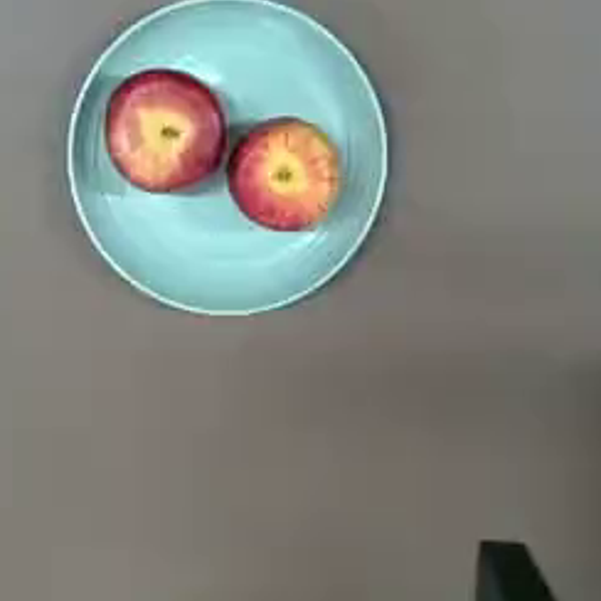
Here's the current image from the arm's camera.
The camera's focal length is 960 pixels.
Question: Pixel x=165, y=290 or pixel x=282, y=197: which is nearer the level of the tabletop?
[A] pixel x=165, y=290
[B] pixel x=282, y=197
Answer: A

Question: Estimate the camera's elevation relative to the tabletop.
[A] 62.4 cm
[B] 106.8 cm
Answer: A

